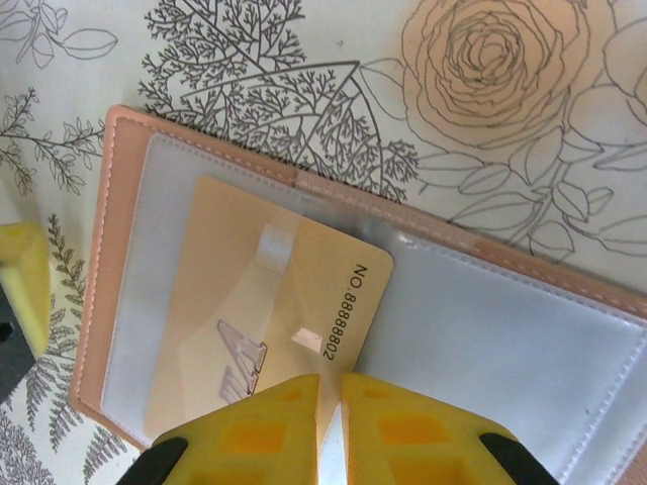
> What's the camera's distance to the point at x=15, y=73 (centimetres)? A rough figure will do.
Looks like 13 centimetres.
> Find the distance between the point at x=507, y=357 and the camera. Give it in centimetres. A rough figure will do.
It's 9 centimetres away.
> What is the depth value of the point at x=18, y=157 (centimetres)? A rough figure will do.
It's 13 centimetres away.
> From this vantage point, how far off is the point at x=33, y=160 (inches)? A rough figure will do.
About 5 inches.
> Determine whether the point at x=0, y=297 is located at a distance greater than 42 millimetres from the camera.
Yes.
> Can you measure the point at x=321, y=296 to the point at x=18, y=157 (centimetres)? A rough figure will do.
12 centimetres or so.
